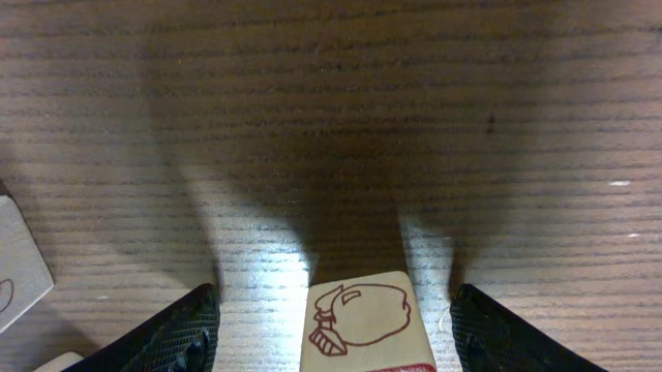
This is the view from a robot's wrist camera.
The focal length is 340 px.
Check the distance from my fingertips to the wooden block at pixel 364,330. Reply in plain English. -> 2.0 cm in a straight line.
